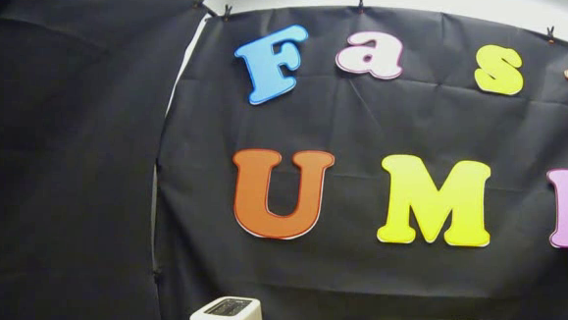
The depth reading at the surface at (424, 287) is 681 mm.
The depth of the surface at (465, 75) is 864 mm.
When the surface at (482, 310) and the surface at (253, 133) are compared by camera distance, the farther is the surface at (253, 133).
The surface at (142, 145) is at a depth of 907 mm.
